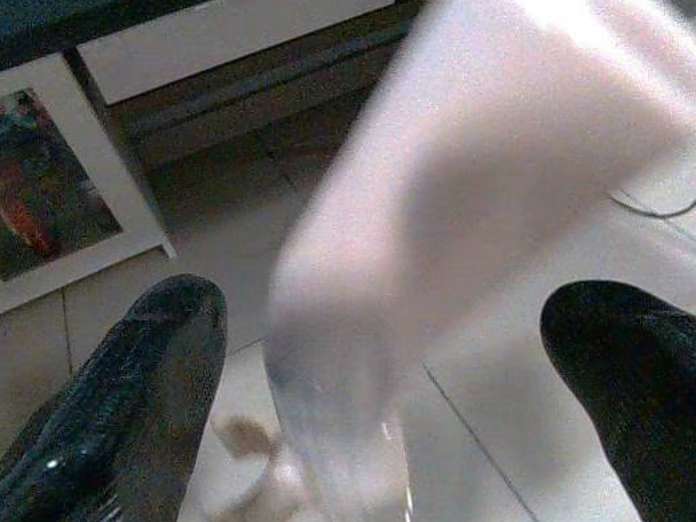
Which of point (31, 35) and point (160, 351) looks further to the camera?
point (31, 35)

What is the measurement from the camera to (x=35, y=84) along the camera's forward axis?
31.94 inches

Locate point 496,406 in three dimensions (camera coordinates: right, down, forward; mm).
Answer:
(209, 205, 758)

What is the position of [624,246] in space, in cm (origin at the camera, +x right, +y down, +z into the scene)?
(46.1, -2.4, 89.5)

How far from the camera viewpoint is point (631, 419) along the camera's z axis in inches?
3.08

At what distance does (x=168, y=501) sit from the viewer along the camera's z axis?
0.074 meters

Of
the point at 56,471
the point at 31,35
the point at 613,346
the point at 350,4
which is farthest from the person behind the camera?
the point at 350,4

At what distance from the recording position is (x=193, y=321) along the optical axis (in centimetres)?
8.5

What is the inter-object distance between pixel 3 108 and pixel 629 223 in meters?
1.026

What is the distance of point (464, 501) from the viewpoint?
2.229 ft

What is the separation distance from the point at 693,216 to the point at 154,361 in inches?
41.18

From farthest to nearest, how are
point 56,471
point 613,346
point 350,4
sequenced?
1. point 350,4
2. point 613,346
3. point 56,471

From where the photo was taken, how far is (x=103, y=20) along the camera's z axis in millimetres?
197

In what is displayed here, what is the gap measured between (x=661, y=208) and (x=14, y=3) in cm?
100.4

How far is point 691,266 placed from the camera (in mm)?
848

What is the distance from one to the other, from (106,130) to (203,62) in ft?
0.639

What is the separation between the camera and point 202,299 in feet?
0.304

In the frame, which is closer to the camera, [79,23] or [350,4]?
[79,23]

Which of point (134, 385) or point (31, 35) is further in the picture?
point (31, 35)

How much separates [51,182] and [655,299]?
1.005 metres

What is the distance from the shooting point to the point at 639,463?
7.7 centimetres

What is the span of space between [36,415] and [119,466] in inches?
0.53

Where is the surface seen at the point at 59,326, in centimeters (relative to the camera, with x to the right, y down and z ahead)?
(-53.2, 12.1, 100.1)
